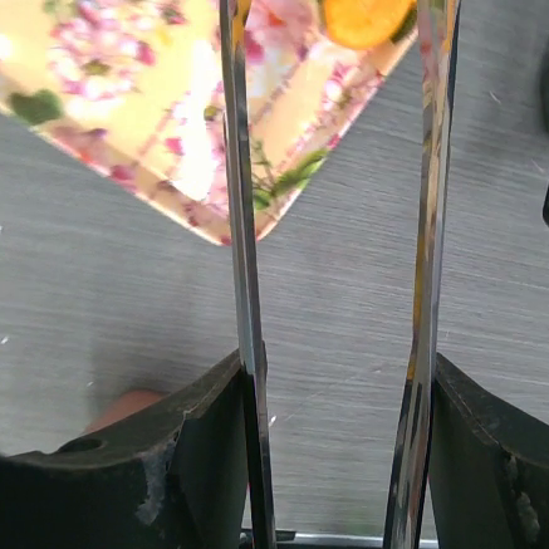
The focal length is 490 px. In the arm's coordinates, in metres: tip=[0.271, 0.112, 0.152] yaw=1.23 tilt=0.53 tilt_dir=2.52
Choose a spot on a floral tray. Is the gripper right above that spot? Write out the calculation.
Floral tray: at (113, 81)
Going straight down, the gripper lands at: (304, 245)
Offset right in the picture ≈ -0.087 m
Offset up in the picture ≈ 0.083 m
Picture right, in the arm's axes = (cos(yaw), sin(yaw)) = (cos(1.23), sin(1.23)) = (0.334, 0.942)
Picture up, in the arm's axes = (-sin(yaw), cos(yaw)) = (-0.942, 0.334)
Move = offset right × picture right + offset up × picture up = -0.087 × (0.334, 0.942) + 0.083 × (-0.942, 0.334) = (-0.107, -0.054) m
Goal = tip + move = (0.271, 0.112) + (-0.107, -0.054) = (0.164, 0.058) m
Distance to move = √((-0.107)² + (-0.054)²) = 0.120 m
Lined up (within 0.02 m)? 0.120 ≥ 0.02, so no
